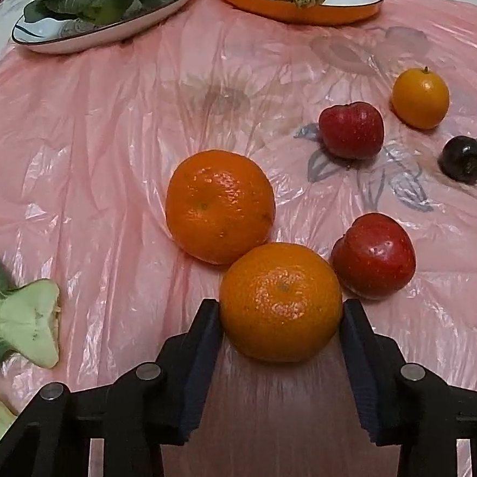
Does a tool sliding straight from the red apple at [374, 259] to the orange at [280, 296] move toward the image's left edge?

Yes

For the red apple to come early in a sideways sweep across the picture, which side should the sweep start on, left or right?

Right

